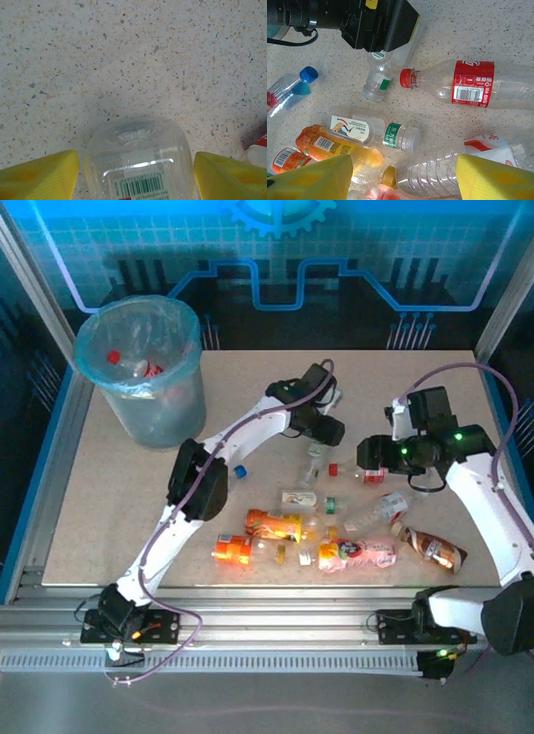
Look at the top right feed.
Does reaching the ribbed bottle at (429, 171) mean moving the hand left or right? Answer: right
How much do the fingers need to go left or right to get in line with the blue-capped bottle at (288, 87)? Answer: 23.7 centimeters to the left
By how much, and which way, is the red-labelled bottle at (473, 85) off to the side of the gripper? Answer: 8.6 centimeters to the right
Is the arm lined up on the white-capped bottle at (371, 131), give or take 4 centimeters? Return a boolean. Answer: false
